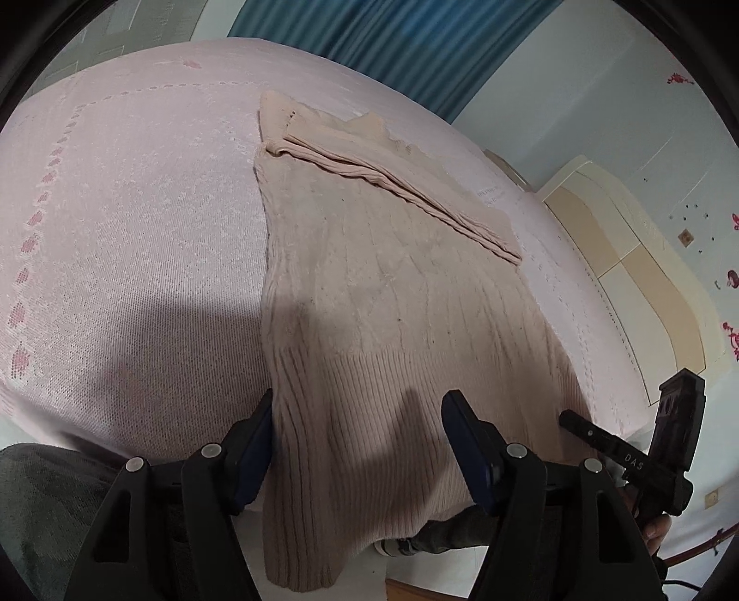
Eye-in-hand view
distance from camera to the spot at pixel <479, 107>? Roughly is fine. Use a full sentence. Answer: The range from the camera to the spot at pixel <479, 107> is 166 cm.
Could you estimate how far the spot at pixel <149, 402> is from the camera? Roughly is fine. Use a full sentence. Answer: The camera sees the spot at pixel <149, 402> at a depth of 8 cm.
How far away does the pink patterned bedspread at pixel <138, 208> sit from the point where this was shot? Roughly is fine. Use a full sentence. Answer: The depth of the pink patterned bedspread at pixel <138, 208> is 12 cm.
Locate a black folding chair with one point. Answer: This photo doesn't show any black folding chair.
